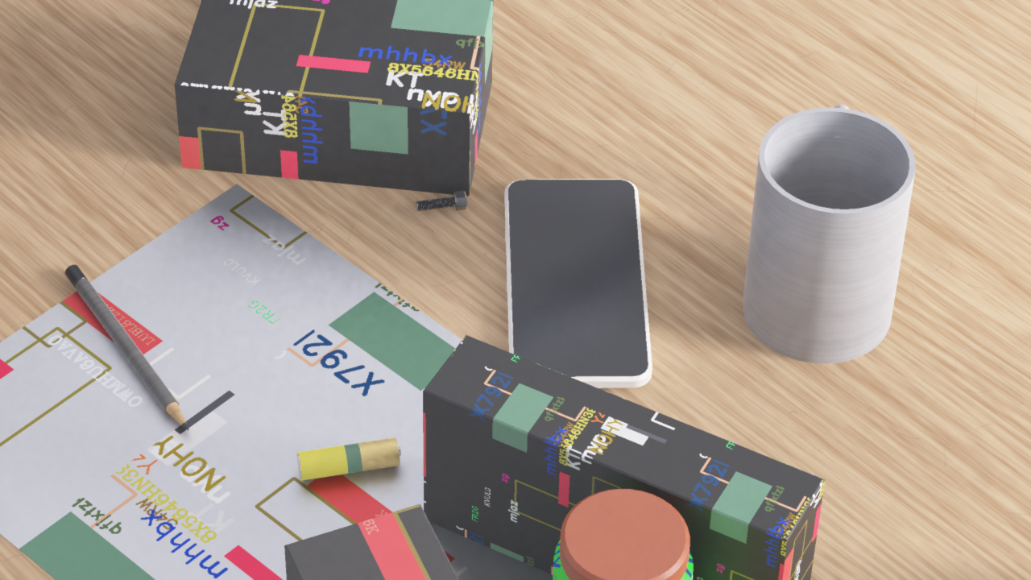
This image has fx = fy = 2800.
From the camera, how far is the box at (x=587, y=443)? 1.29 m.
Checking: how far is the phone at (x=577, y=279) from my camera right now? 1.49 m.
Estimate the distance that separates the bolt at (x=444, y=202) and the battery at (x=349, y=458). 0.20 m.
What is the distance between the camera and the surface at (x=370, y=89)? 1.51 m.
Is the surface at (x=794, y=47) more distant from the camera than 3.9 m? No.
What's the distance from my viewpoint to the bolt at (x=444, y=202)? 1.53 m.
What's the depth of the surface at (x=160, y=523) in this frame? 1.38 m.
